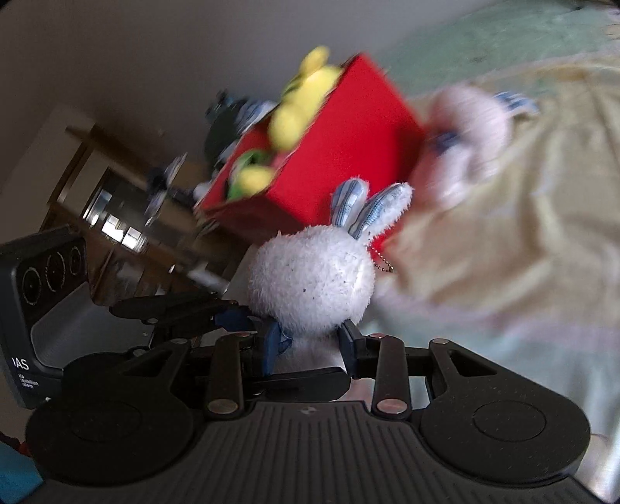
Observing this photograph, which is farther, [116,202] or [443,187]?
[116,202]

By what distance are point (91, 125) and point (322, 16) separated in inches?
95.05

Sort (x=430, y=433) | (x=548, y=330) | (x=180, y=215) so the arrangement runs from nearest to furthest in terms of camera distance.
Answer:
(x=430, y=433)
(x=548, y=330)
(x=180, y=215)

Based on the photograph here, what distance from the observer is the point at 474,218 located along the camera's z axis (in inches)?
8.24

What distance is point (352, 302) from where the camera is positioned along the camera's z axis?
13.7 cm

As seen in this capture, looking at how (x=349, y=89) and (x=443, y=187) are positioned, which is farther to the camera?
(x=349, y=89)

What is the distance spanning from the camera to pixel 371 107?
0.246 m

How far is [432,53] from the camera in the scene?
387 mm

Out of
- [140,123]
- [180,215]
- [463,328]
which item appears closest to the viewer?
[463,328]

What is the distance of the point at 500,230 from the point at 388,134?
14.3 cm

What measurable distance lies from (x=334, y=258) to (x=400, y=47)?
61.4cm

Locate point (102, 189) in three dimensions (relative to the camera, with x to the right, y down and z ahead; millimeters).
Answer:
(-2746, -842, 3010)

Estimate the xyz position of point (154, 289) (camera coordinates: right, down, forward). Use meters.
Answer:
(-1.485, 0.343, 2.450)

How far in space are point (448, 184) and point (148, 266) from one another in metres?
2.759

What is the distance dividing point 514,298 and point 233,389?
0.181m

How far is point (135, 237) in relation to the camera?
11.027ft

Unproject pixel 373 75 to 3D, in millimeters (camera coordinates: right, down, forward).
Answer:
(63, -177, 244)

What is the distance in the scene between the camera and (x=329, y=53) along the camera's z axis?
612mm

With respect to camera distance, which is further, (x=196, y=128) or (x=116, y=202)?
(x=116, y=202)

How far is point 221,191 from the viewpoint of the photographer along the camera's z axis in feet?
1.443

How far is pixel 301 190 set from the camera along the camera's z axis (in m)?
0.217

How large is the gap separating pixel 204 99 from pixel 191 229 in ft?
1.930

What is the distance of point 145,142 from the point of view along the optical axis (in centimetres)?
180.4
